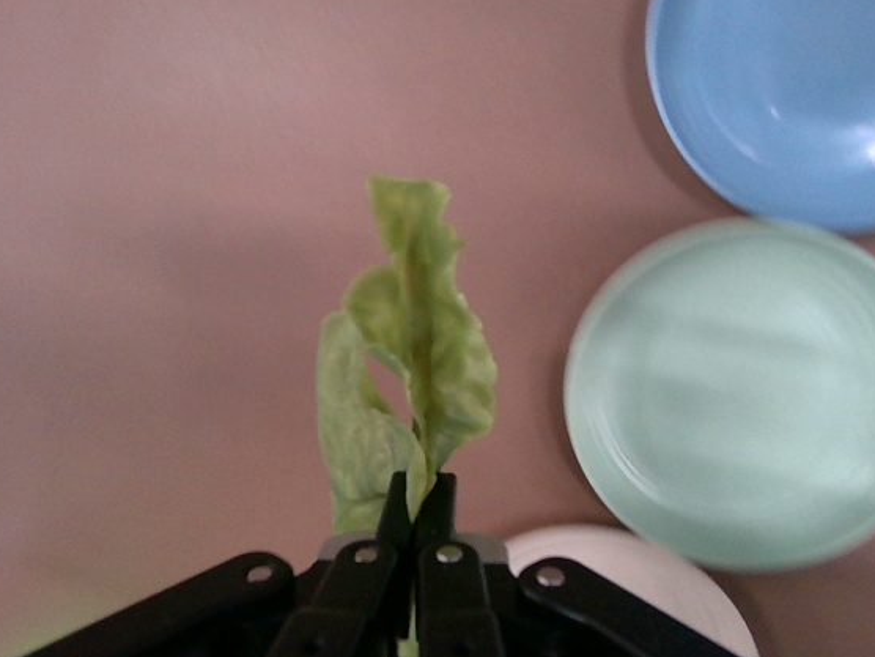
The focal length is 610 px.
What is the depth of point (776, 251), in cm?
33.1
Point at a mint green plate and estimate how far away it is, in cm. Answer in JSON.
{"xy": [756, 385], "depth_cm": 35.1}
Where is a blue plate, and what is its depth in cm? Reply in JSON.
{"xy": [804, 41], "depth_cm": 32.2}
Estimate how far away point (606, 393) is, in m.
0.36
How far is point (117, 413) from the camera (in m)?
0.43
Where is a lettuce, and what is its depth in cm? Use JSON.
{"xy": [405, 317], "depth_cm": 14.8}
